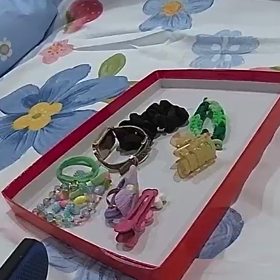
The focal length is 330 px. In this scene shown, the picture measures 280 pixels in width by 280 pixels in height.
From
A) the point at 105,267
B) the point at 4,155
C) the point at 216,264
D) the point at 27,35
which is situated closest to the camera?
the point at 216,264

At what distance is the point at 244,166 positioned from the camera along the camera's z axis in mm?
258

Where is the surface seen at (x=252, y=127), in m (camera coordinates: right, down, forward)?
(0.118, -0.014, 0.330)

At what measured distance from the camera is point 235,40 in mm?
487

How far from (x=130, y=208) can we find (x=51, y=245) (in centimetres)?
7.9

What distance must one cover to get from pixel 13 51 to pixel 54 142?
15.55 inches

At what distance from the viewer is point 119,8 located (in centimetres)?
67.8

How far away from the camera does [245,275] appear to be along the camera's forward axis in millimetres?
185

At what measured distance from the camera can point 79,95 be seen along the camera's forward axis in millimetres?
512

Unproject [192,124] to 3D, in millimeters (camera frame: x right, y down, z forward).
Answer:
(56, -17, 353)

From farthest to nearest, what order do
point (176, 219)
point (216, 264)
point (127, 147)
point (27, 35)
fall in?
point (27, 35) → point (127, 147) → point (176, 219) → point (216, 264)

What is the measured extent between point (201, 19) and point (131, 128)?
297 millimetres

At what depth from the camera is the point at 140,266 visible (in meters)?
0.190

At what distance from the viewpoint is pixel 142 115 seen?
396 millimetres

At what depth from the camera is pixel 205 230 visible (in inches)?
8.60

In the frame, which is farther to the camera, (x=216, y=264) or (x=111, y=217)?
(x=111, y=217)

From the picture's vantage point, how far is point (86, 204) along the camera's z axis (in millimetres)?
301

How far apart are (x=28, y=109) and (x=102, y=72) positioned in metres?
0.142

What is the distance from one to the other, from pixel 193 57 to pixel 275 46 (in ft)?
0.441

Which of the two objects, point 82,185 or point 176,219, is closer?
point 176,219

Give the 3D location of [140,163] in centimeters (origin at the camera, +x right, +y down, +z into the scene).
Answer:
(0.0, 2.4, 33.7)

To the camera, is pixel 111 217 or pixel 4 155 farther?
pixel 4 155

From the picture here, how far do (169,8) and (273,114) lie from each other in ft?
1.248
